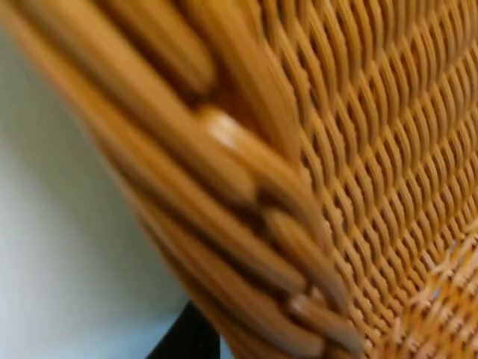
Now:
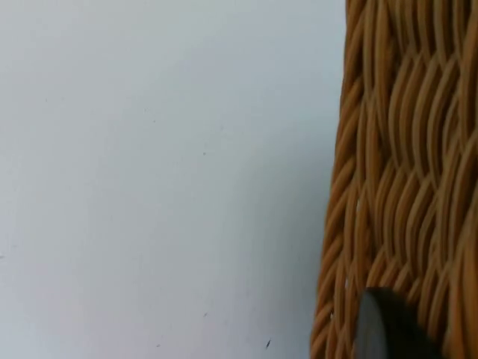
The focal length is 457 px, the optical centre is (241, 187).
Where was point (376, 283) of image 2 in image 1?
moved
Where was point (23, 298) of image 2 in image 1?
out of view
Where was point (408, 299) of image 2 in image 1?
on the gripper
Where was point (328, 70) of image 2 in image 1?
out of view
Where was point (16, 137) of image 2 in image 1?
out of view
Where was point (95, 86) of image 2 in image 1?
out of view
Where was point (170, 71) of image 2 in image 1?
out of view
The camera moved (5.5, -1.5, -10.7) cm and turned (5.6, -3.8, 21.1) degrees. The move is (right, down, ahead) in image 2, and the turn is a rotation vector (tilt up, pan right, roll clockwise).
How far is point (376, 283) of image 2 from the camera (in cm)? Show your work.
In image 1: it moved, so can't triangulate
Depth ≈ 11.6 cm
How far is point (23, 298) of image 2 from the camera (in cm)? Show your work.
In image 1: out of view, so can't triangulate
Depth ≈ 20.9 cm
